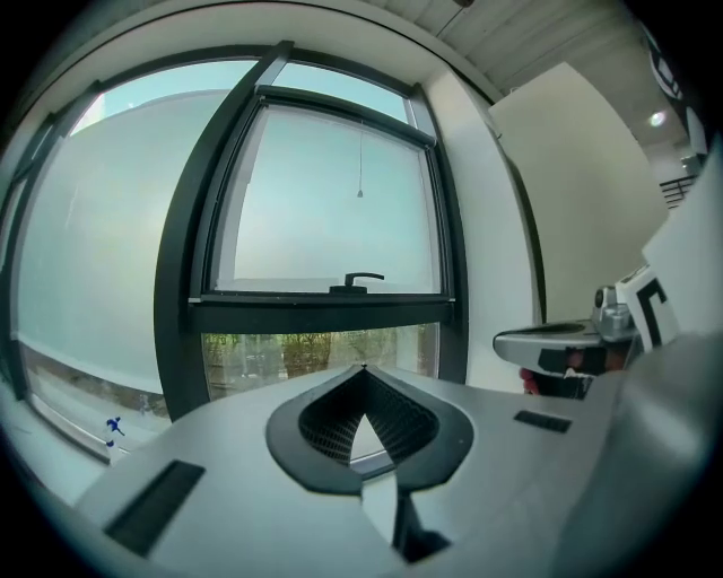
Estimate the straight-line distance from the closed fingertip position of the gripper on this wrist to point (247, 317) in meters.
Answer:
0.388

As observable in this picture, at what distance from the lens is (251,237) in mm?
438

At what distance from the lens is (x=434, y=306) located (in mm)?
602

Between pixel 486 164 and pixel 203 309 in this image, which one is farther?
pixel 486 164

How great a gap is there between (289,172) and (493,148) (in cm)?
77.5

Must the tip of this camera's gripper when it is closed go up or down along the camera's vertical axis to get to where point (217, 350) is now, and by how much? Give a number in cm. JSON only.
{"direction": "down", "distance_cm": 13.5}

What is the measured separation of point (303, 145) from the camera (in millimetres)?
518

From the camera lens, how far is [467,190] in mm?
610

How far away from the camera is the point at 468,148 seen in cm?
56.7

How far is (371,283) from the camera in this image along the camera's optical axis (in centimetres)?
56.9

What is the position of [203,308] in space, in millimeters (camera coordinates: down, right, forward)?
(54, -384, 323)

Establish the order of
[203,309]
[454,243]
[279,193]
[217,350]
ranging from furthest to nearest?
[454,243], [279,193], [217,350], [203,309]

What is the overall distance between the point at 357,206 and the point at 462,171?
522mm

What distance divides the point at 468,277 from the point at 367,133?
2.577 feet

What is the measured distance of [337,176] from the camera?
56.4cm

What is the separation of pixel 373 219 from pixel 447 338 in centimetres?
56.9

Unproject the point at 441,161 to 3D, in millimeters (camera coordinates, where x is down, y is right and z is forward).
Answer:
(-602, 378, 675)

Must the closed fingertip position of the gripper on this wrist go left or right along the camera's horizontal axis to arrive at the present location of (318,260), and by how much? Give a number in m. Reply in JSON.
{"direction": "left", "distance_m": 0.147}

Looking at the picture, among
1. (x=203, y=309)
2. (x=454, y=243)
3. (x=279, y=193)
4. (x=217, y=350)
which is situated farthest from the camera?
(x=454, y=243)

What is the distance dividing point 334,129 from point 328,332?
814mm

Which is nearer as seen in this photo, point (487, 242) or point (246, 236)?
point (246, 236)

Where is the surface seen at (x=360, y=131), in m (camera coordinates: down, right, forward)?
(-0.713, -0.009, 0.624)

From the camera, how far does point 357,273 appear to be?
52.8cm

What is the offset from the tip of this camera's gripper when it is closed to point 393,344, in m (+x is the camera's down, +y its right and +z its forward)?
(0.175, 0.112, 0.528)

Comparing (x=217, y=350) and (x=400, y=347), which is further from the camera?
(x=400, y=347)

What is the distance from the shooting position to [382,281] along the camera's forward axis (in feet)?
1.955

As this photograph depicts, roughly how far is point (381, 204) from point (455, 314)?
0.528 m
